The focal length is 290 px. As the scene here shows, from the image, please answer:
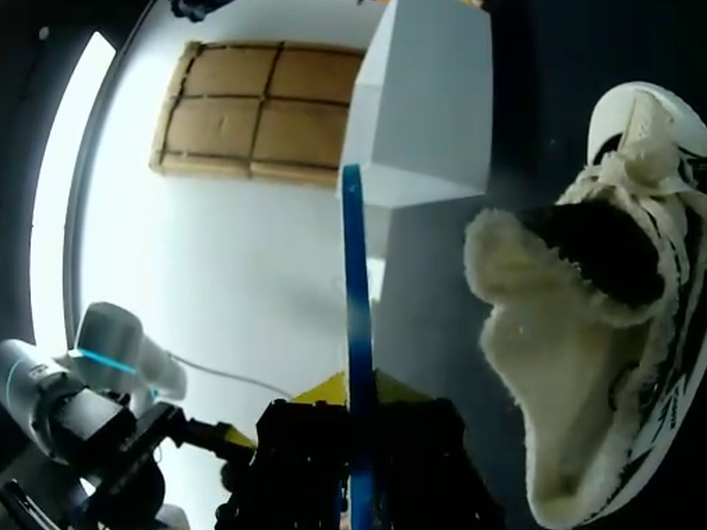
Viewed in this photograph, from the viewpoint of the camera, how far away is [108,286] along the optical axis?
1313mm

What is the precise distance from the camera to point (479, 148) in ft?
0.982

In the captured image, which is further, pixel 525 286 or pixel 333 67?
pixel 333 67

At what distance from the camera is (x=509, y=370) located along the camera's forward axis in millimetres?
123

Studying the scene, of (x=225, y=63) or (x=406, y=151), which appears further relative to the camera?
(x=225, y=63)

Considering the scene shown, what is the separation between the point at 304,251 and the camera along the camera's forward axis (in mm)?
1488

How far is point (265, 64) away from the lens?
125.9 centimetres

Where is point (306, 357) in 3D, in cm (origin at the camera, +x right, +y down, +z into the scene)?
(-26.1, 50.4, 154.8)

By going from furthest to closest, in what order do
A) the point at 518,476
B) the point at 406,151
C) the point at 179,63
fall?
1. the point at 179,63
2. the point at 406,151
3. the point at 518,476

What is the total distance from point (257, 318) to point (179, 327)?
46.6 cm

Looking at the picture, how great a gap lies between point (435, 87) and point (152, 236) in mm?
1596

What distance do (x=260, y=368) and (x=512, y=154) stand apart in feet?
5.151

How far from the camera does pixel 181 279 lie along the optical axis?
1.388 meters

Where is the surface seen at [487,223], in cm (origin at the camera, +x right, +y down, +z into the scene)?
(4.5, -1.4, 9.1)

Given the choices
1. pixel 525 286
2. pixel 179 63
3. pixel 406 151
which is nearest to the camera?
pixel 525 286

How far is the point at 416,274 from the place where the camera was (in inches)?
19.79

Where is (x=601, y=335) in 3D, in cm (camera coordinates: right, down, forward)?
(13.5, 3.8, 11.6)

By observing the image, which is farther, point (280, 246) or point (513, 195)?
point (280, 246)

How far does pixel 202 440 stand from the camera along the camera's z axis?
179mm

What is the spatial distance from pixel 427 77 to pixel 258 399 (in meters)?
1.694

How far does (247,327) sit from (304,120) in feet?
3.567

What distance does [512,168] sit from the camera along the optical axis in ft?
0.861

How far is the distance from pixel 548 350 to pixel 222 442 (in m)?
0.223
